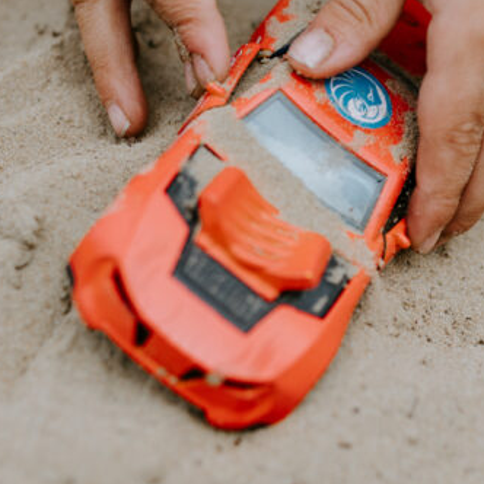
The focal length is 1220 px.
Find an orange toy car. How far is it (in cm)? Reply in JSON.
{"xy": [258, 219], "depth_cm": 28.7}
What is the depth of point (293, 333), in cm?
27.3
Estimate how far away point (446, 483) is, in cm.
27.6
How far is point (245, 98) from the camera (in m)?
0.31
